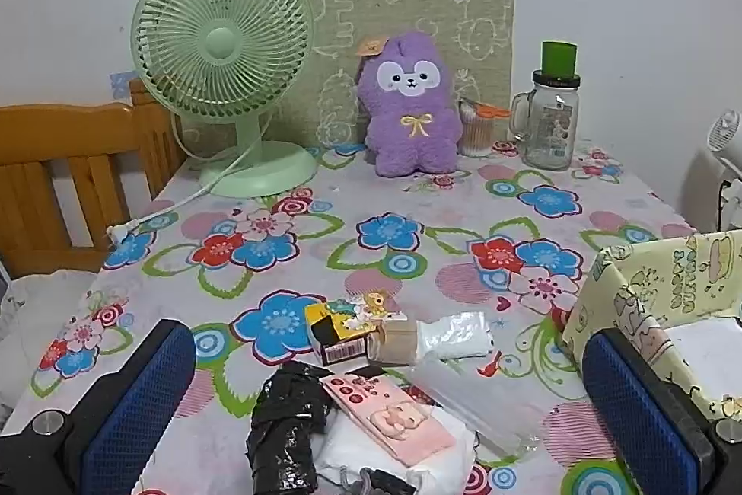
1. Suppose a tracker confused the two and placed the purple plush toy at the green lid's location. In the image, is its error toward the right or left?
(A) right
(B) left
A
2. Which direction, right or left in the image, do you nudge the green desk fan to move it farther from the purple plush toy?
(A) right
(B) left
B
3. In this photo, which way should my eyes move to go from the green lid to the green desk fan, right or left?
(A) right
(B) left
B
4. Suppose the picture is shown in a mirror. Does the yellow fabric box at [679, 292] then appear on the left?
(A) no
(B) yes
B
